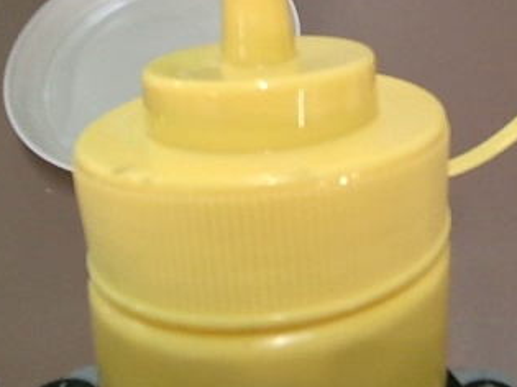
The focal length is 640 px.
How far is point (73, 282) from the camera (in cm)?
35.4
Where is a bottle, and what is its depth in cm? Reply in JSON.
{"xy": [265, 199], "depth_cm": 7.1}
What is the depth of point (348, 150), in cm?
7.8
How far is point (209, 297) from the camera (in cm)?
7.4
